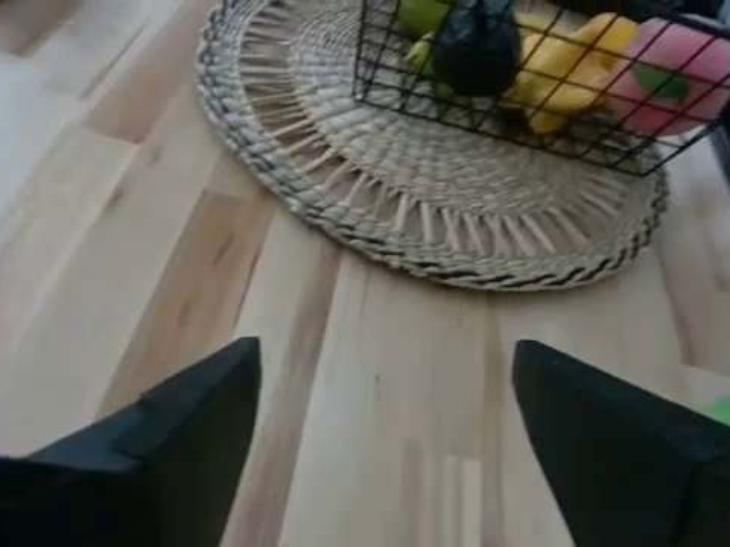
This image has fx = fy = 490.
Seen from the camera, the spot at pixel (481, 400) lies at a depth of ten inches.
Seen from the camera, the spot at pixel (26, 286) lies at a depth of nine inches.
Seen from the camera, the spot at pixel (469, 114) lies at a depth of fifteen inches.
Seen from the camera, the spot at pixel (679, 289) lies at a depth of thirteen inches.
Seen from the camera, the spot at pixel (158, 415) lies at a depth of three inches.
